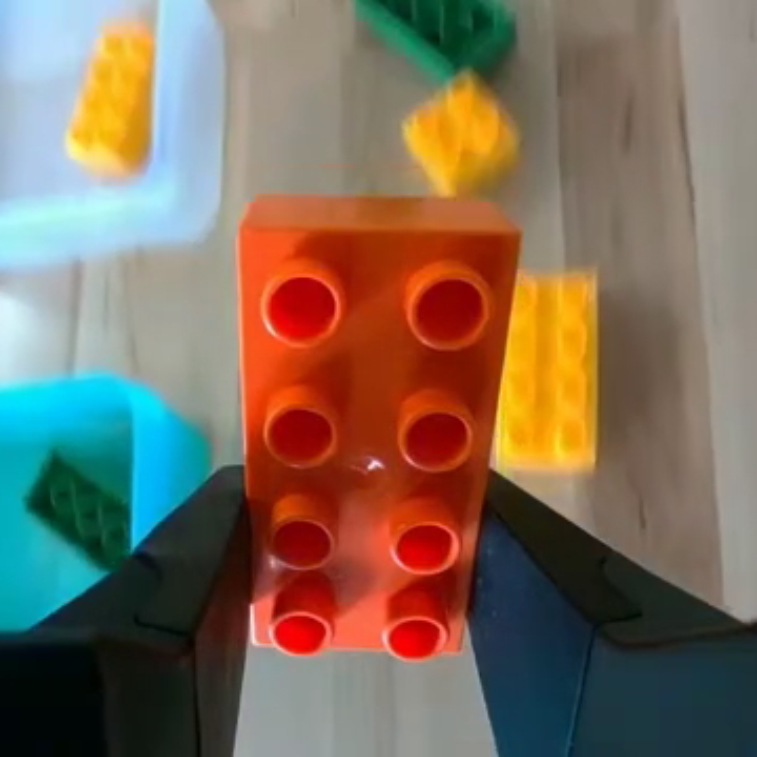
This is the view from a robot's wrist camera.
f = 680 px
Prompt: In the robot's view, is the yellow brick near x=463, y=139 wider than 7 centimetres? Write 1 for yes and 0 for no.
Response: 0

Prompt: Judging by the image, which way, down or up, should the orange block near x=375, y=274 go to reach the green block near x=453, y=34?
Response: up

Prompt: To reach where the green block near x=453, y=34 sits, must the orange block near x=375, y=274 move closer to the camera or farther from the camera?
Response: farther

Prompt: Should the orange block near x=375, y=274 go down or up in the frame in order to reach the yellow brick near x=463, y=139?
Response: up

